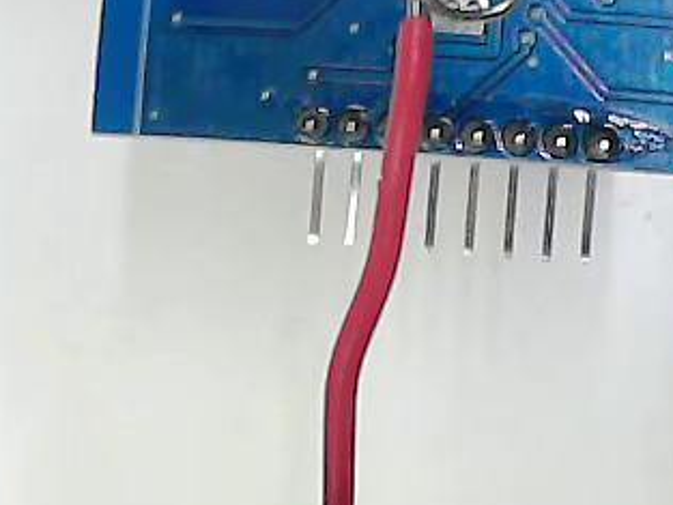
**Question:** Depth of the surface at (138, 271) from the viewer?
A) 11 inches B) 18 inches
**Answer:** A

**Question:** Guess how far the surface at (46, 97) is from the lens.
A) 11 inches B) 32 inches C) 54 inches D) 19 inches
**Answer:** A

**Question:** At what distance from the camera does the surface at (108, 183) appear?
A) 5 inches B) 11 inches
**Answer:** B

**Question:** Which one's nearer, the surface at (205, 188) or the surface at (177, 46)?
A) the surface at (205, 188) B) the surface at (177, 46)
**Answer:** B

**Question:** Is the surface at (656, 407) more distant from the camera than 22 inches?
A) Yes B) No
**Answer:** B

